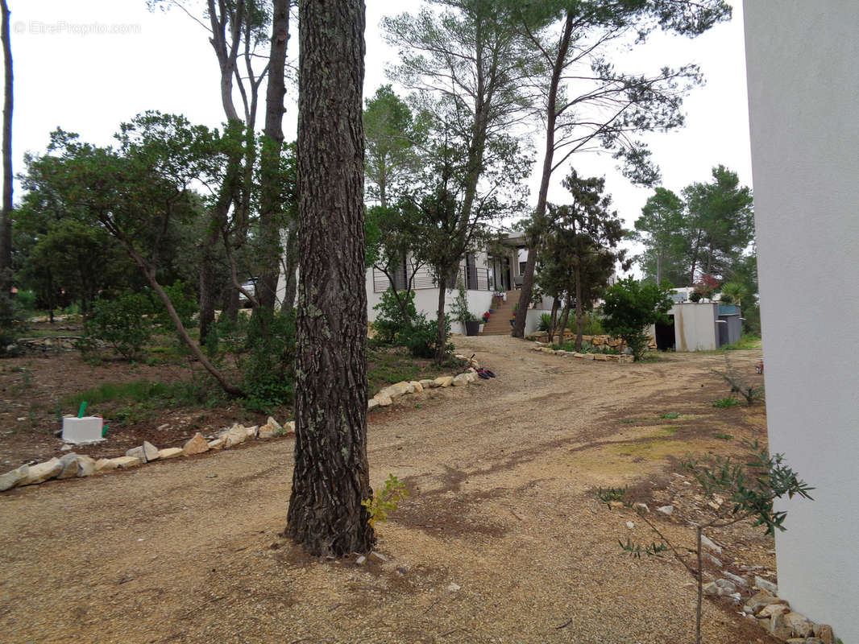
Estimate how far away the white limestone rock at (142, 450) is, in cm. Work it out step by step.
Opposite edges: (130, 449), (157, 459)
Real size ≈ 30.1 cm
Apparent size = sqrt((157 - 130)^2 + (459 - 449)^2) = 29 px
Focal length ≈ 500 px
Distance from the camera = focal length * real size / apparent size = 500 * 30.1 / 29 = 519.0 cm
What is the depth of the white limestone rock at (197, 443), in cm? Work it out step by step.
Opposite edges: (182, 448), (209, 448)
Real size ≈ 29.3 cm
Apparent size = 209 - 182 = 27 px
Distance from the camera = focal length * real size / apparent size = 500 * 29.3 / 27 = 542.6 cm
